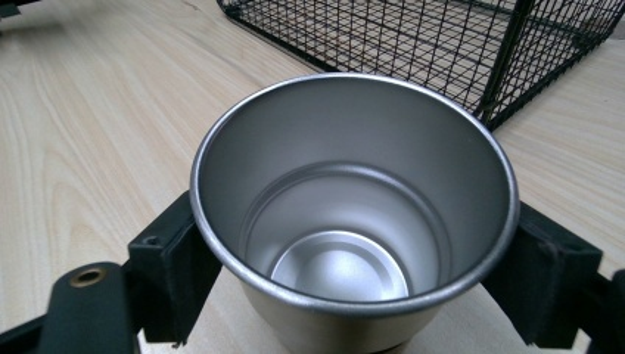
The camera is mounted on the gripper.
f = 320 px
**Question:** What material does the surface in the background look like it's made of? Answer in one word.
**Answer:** Wood

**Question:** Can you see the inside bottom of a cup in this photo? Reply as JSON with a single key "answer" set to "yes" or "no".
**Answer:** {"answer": "yes"}

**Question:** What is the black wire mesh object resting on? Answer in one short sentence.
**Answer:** The black wire mesh object is resting on a light wood-grain surface.

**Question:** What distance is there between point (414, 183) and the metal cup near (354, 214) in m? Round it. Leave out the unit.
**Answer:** 0.03

